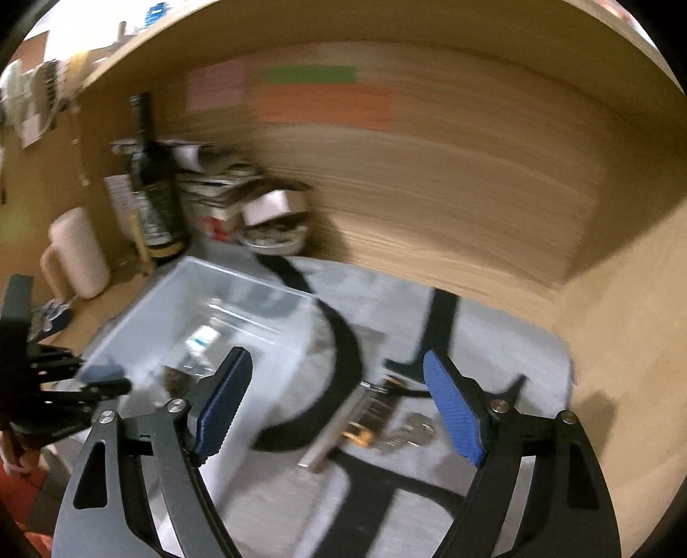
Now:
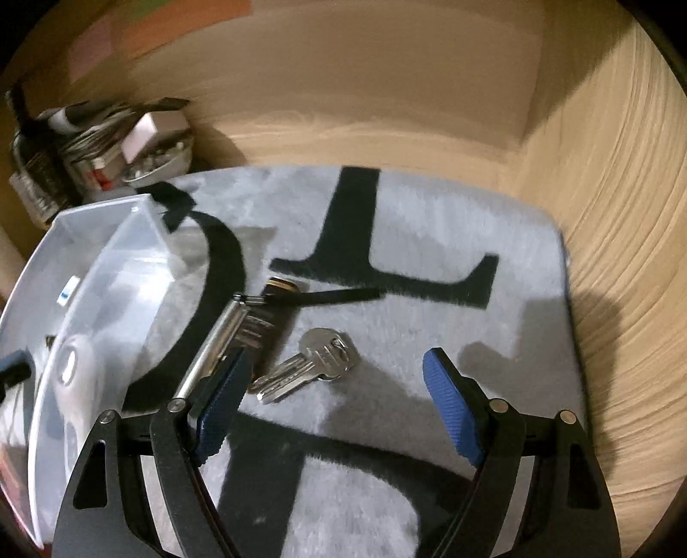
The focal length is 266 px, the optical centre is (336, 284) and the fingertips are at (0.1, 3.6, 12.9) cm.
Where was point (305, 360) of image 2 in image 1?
[405, 431]
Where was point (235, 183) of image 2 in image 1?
[347, 280]
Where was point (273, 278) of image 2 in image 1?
[388, 375]
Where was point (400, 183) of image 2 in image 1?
[472, 311]
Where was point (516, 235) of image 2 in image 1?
[542, 361]
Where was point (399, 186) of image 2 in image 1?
[471, 313]
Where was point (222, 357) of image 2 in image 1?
[352, 422]
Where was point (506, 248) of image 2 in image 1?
[533, 371]
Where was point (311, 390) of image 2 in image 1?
[406, 449]
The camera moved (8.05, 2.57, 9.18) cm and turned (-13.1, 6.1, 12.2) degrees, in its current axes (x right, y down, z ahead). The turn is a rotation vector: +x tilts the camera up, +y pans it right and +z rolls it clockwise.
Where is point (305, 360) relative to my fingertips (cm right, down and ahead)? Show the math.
Same point in image 1: (405, 431)
Lens distortion: too large to triangulate
Depth by eye ~ 15.2 cm
Right of the camera ~ -1.8 cm
Down from the camera ~ 4.5 cm
From the fingertips = (right, down, depth) - fingertips = (-1.8, 4.5, 15.2) - (0.1, 3.6, 12.9) = (-1.9, 0.9, 2.3) cm
Between the fingers? no
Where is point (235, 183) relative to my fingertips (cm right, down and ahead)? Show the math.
Same point in image 1: (347, 280)
Lens distortion: too large to triangulate
Depth by eye ~ 26.7 cm
Right of the camera ~ -11.3 cm
Down from the camera ~ -11.3 cm
From the fingertips = (right, down, depth) - fingertips = (-11.3, -11.3, 26.7) - (0.1, 3.6, 12.9) = (-11.4, -14.9, 13.8) cm
Between the fingers? no
